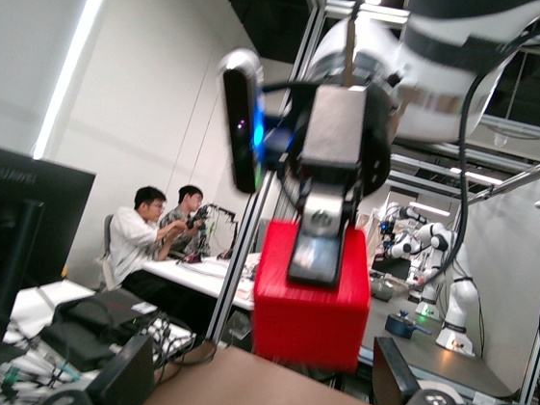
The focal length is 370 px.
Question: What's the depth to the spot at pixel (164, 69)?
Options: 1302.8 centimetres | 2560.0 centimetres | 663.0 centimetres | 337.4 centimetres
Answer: 337.4 centimetres

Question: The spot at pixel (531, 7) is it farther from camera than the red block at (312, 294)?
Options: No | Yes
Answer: Yes

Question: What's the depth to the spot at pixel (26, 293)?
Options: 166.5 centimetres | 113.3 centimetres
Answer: 113.3 centimetres

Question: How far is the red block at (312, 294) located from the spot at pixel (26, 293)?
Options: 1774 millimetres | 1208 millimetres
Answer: 1208 millimetres

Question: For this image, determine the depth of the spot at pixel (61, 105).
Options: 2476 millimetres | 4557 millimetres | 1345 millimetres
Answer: 2476 millimetres

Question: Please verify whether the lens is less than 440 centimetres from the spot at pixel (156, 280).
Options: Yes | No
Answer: Yes

